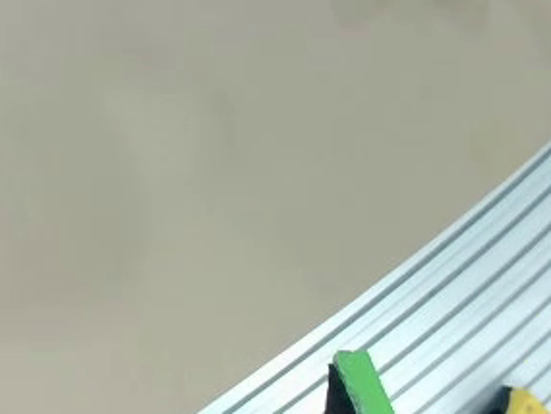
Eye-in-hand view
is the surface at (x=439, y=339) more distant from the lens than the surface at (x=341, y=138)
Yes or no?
Yes
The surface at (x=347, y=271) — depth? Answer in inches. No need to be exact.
Relative to the camera, the surface at (x=347, y=271) sits at a depth of 20 in.
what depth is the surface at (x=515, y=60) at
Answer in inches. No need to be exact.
The distance from the camera to the surface at (x=515, y=60) is 21 in.
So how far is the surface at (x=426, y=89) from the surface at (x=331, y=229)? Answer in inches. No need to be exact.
The 3D distance between the surface at (x=426, y=89) and the surface at (x=331, y=229) comes to 5 in.
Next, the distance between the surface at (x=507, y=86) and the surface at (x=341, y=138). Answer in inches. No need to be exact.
Going straight from the surface at (x=507, y=86) to the surface at (x=341, y=138) covers 6 in.
